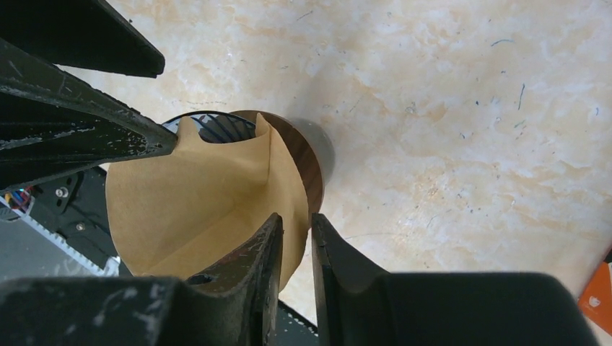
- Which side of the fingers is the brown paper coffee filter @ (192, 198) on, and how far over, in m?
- 0.059 metres to the left
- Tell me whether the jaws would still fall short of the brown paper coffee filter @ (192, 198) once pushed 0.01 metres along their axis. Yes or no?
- Yes
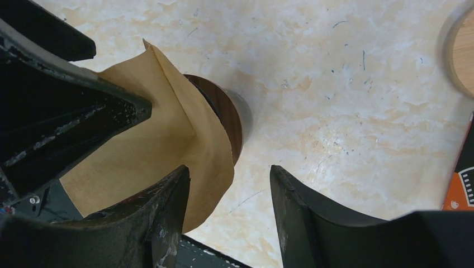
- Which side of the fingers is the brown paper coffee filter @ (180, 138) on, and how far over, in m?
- 0.034 metres to the left
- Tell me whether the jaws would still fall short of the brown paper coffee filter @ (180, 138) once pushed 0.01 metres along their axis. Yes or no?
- Yes
